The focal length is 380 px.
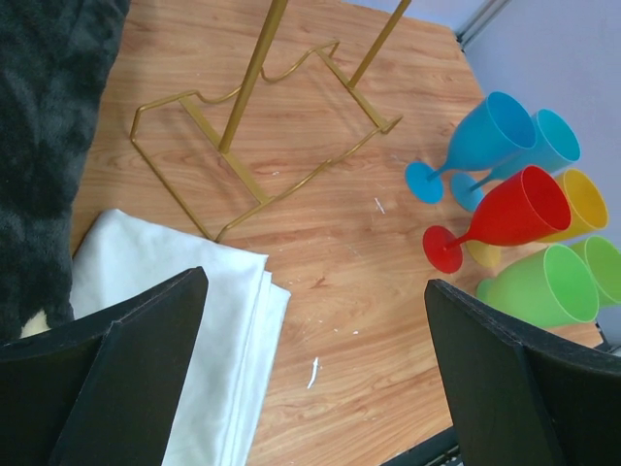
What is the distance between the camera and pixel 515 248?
63.9cm

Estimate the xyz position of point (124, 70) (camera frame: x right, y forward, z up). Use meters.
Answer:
(-0.225, 0.440, 0.195)

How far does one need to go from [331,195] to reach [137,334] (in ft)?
1.388

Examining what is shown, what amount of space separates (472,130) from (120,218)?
1.356 feet

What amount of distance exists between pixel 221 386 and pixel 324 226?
22.7 cm

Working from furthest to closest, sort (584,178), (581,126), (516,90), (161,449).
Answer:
(516,90), (581,126), (584,178), (161,449)

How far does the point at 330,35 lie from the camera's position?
0.637 m

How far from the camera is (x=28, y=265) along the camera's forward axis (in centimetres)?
20.9

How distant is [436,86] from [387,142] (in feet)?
0.718

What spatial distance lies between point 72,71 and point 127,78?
0.626 feet

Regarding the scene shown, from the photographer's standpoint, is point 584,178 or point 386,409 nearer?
point 386,409

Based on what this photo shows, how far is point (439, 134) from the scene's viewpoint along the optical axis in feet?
2.183

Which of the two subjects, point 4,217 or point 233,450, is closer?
point 4,217

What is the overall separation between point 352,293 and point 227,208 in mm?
180

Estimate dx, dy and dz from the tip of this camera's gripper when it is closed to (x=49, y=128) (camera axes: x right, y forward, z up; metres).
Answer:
(-0.170, 0.091, 0.088)

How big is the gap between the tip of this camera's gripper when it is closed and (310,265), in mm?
302

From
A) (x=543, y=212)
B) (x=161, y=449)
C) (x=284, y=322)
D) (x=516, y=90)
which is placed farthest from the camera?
(x=516, y=90)

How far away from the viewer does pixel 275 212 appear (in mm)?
458

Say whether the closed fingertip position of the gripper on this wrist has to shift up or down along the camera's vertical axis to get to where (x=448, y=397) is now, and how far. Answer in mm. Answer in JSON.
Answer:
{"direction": "down", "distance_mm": 34}

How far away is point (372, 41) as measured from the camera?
2.257 feet

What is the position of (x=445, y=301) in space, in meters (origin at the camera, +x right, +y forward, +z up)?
(0.043, 0.126, -0.022)

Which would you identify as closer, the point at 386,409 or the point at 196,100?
the point at 386,409

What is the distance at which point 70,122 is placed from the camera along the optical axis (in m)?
0.255

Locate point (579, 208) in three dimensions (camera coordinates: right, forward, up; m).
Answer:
(0.347, 0.494, 0.037)

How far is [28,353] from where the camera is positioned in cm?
6.6

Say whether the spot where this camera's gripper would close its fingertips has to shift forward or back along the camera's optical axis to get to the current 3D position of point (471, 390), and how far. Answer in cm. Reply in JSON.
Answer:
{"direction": "back", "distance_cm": 4.5}

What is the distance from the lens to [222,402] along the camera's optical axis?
13.05 inches
